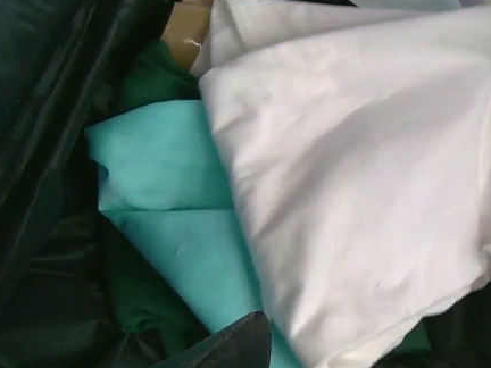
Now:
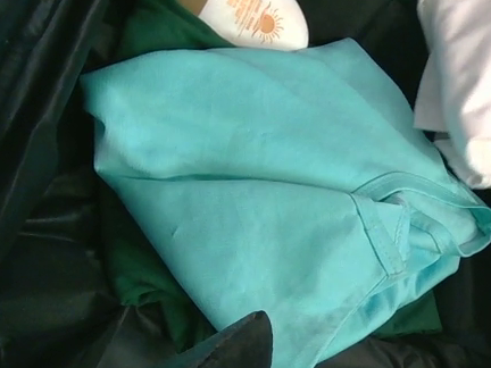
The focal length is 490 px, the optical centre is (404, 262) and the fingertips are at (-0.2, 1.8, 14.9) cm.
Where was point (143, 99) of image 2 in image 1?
[141, 146]
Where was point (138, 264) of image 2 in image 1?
[137, 293]
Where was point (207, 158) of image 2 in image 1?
[201, 192]
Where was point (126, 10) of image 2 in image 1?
[124, 71]
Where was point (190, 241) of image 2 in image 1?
[191, 258]
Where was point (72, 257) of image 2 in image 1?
[76, 291]
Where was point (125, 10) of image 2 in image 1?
[123, 71]
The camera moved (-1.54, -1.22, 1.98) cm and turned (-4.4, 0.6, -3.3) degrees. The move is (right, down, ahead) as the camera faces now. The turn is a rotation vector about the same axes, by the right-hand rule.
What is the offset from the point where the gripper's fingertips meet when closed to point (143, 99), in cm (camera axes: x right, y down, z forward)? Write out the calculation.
In image 1: (141, 146)
Lens distortion: small
Corrected for the turn = (141, 146) rotated by (4.4, -0.6, 3.3) degrees = (137, 89)
Shift in y = 89 - 99 = -10 px
Pixels from centre = 89 - 262 = -173 px
Depth = (focal length * move down - pixels from centre * move ahead) / shift = (490 * (-1.22) - (-173) * 1.98) / (-10) = (-597.8 - (-342.54)) / (-10) = -255.26 / (-10) = 25.5 cm
Right of the camera ≈ -13.8 cm
Down from the camera ≈ -8.5 cm
Offset = (right, down, depth) - fingertips = (-13.8, -8.5, 25.5) - (-0.2, 1.8, 14.9) = (-13.6, -10.3, 10.6) cm
Would closing now pinch that exact spot? no
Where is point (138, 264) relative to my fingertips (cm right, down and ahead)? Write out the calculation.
In image 1: (137, 293)
Lens distortion: small
Corrected for the turn = (137, 293) rotated by (4.4, -0.6, 3.3) degrees = (130, 240)
Shift in y = 240 - 264 = -24 px
Pixels from centre = 240 - 262 = -22 px
Depth = (focal length * move down - pixels from centre * move ahead) / shift = (490 * (-1.22) - (-22) * 1.98) / (-24) = (-597.8 - (-43.56)) / (-24) = -554.24 / (-24) = 23.1 cm
Right of the camera ≈ -12.7 cm
Down from the camera ≈ 0.1 cm
Offset = (right, down, depth) - fingertips = (-12.7, 0.1, 23.1) - (-0.2, 1.8, 14.9) = (-12.5, -1.7, 8.2) cm
Would closing now pinch that exact spot? no
